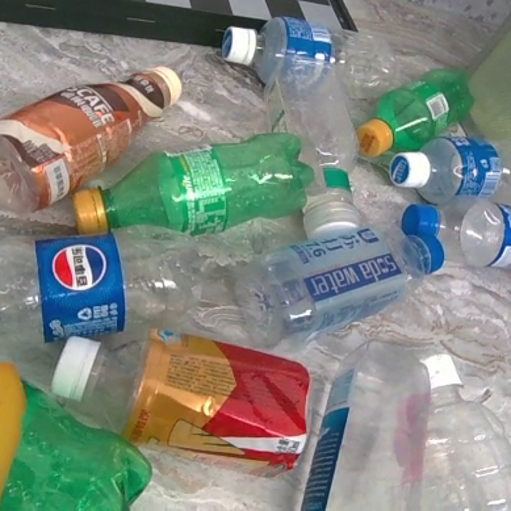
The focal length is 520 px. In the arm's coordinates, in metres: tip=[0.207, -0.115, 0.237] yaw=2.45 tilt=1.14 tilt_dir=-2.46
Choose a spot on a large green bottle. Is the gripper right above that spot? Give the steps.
Large green bottle: at (70, 464)
Spot straight below the gripper: (126, 502)
Offset right in the image ~ -0.027 m
Offset up in the image ~ 0.012 m
Image right, in the arm's axes = (cos(yaw), sin(yaw)) = (cos(2.45), sin(2.45)) = (-0.770, 0.638)
Image up, in the arm's axes = (-sin(yaw), cos(yaw)) = (-0.638, -0.770)
Move = offset right * image right + offset up * image up = -0.027 * (-0.770, 0.638) + 0.012 * (-0.638, -0.770) = (0.013, -0.026) m
Target = tip + move = (0.207, -0.115) + (0.013, -0.026) = (0.220, -0.141) m
Length of the move = sqrt(0.013**2 + (-0.026)**2) = 0.029 m
Lined up (within 0.02 m)? 0.029 >= 0.02, so no
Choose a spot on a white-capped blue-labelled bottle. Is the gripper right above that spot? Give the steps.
White-capped blue-labelled bottle: at (507, 172)
Spot straight below the gripper: (126, 502)
Offset right in the image ~ 0.292 m
Offset up in the image ~ 0.269 m
Image right, in the arm's axes = (cos(yaw), sin(yaw)) = (cos(2.45), sin(2.45)) = (-0.770, 0.638)
Image up, in the arm's axes = (-sin(yaw), cos(yaw)) = (-0.638, -0.770)
Move = offset right * image right + offset up * image up = 0.292 * (-0.770, 0.638) + 0.269 * (-0.638, -0.770) = (-0.396, -0.021) m
Target = tip + move = (0.207, -0.115) + (-0.396, -0.021) = (-0.189, -0.136) m
Length of the move = sqrt((-0.396)**2 + (-0.021)**2) = 0.397 m
Lined up (within 0.02 m)? 0.397 >= 0.02, so no
